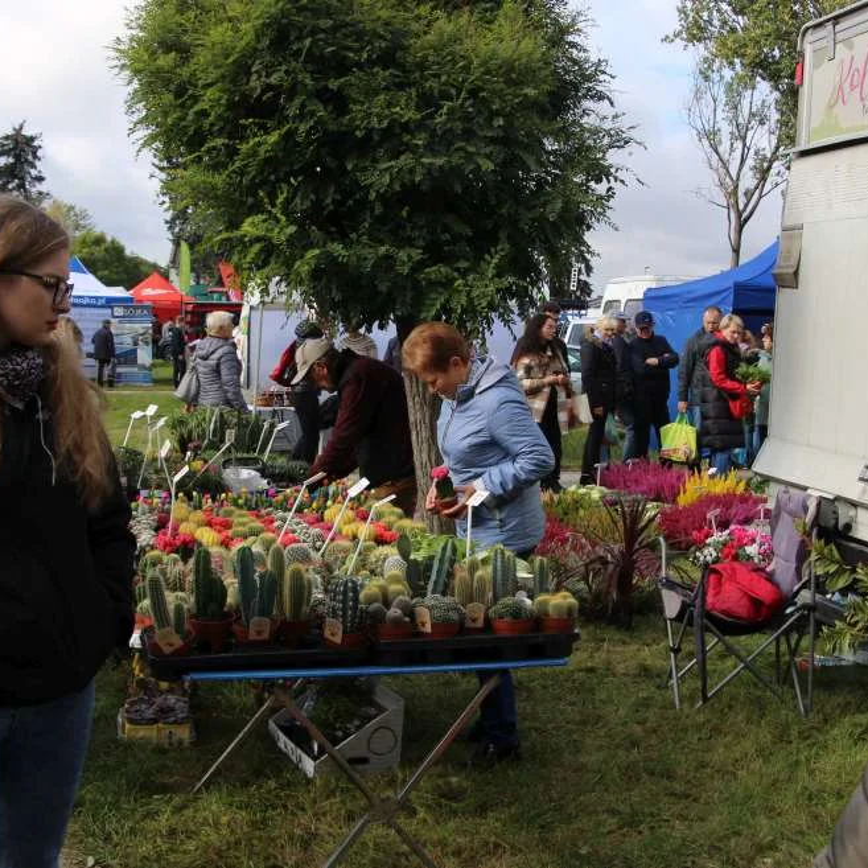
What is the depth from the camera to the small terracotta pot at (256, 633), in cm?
341.8
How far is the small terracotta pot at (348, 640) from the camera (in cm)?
346.1
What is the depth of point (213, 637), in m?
3.391
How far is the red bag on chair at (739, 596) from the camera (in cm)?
509.0
